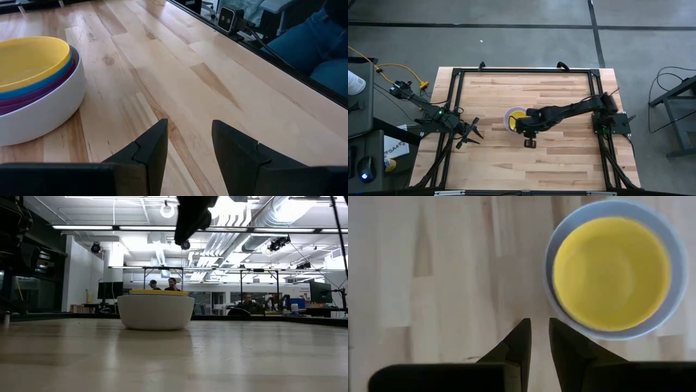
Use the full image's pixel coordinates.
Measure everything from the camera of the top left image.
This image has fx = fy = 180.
In the pointing direction, the distance still to close between the jaws and the white bowl at (49, 111) is 7.0 cm.
In the photo, the white bowl at (49, 111) is found to the left of the gripper.
